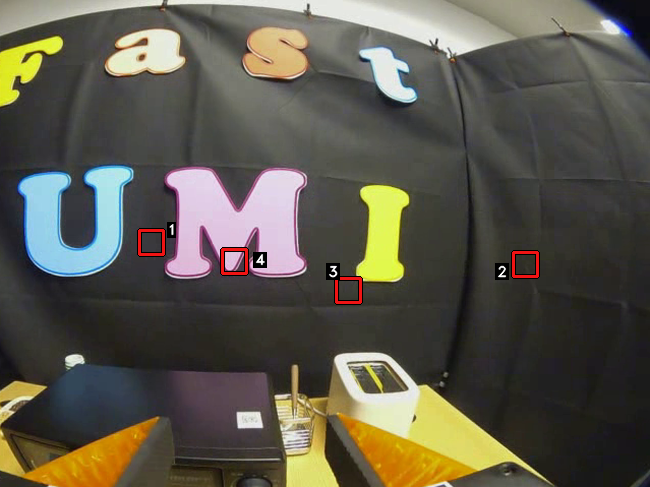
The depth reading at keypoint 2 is 90.6 centimeters.
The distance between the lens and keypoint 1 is 72.9 centimeters.
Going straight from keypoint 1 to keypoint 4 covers 21.3 centimeters.
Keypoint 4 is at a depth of 79.9 centimeters.
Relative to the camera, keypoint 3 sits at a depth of 90.2 centimeters.
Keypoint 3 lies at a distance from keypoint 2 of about 58.1 centimeters.
